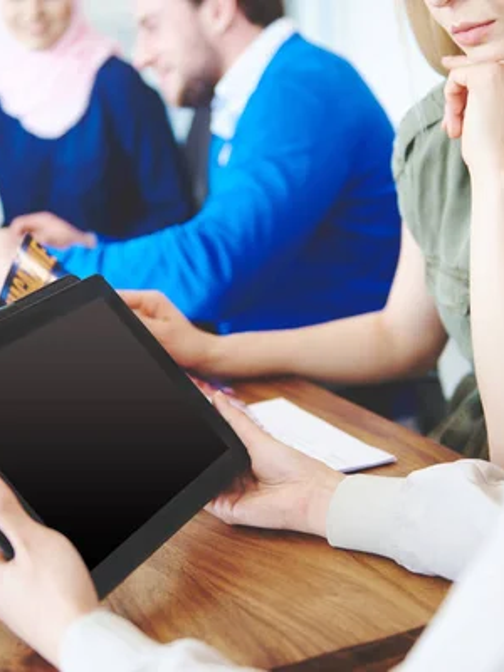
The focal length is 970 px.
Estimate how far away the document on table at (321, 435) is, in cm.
102.3
